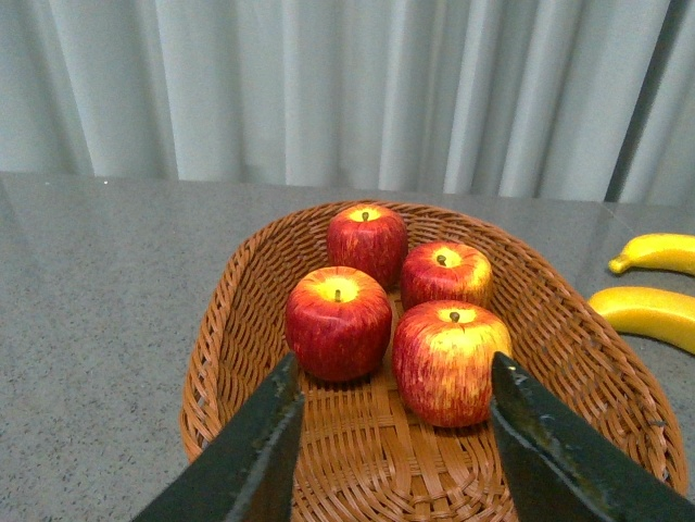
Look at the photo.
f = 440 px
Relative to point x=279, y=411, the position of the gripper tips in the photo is higher.
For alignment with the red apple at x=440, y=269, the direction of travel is right.
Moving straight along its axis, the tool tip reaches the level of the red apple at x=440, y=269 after 7 inches.
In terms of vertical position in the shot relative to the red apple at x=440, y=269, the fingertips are further down.
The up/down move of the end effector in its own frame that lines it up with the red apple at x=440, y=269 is 3 inches down.
